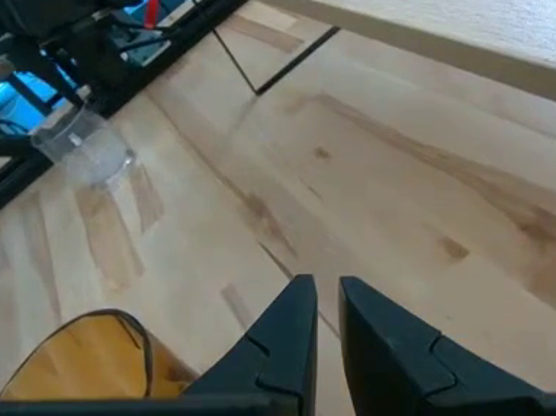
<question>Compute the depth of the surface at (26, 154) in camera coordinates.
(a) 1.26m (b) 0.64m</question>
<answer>b</answer>
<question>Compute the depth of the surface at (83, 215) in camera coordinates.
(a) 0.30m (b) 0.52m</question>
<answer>b</answer>
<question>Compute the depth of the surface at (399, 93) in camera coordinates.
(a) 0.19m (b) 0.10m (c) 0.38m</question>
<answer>c</answer>
